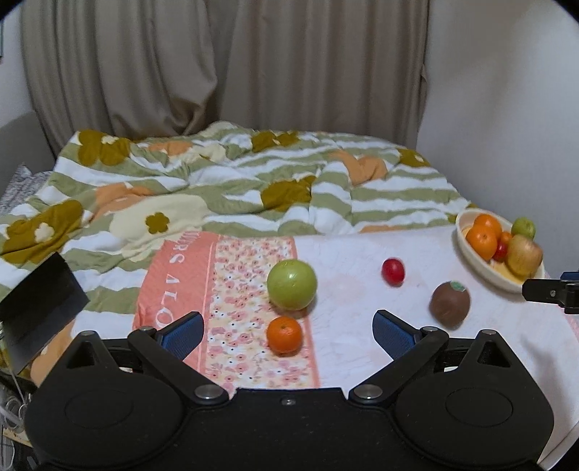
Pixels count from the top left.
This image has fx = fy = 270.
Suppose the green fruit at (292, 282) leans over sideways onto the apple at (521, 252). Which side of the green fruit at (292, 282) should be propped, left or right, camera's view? Right.
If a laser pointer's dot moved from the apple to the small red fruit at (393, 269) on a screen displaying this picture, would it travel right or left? Left.
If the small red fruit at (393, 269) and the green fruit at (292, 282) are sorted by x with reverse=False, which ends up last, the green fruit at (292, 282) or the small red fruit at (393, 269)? The small red fruit.
